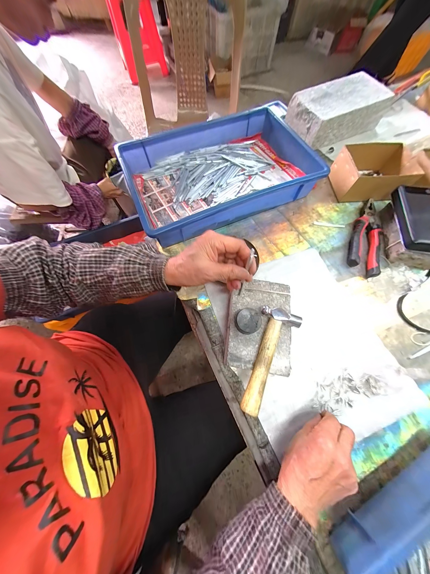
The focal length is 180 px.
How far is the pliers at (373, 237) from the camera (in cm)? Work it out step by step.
Edge pixels: (369, 199), (367, 278)
True span across the view ≈ 18.0 cm
Span in the image = √((369 − 367)² + (278 − 199)²) = 79 px
Distance from the camera = focal length × true span / span in the image = 180 × 18.0 / 79 = 41.0 cm
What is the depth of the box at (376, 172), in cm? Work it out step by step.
Edge pixels: (328, 176), (422, 170)
True span across the view ≈ 23.3 cm
Span in the image = √((422 − 328)² + (176 − 170)²) = 94 px
Distance from the camera = focal length × true span / span in the image = 180 × 23.3 / 94 = 44.6 cm
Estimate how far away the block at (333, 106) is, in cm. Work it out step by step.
Edge pixels: (291, 128), (388, 87)
True span across the view ≈ 30.4 cm
Span in the image = √((388 − 291)² + (128 − 87)²) = 105 px
Distance from the camera = focal length × true span / span in the image = 180 × 30.4 / 105 = 52.1 cm
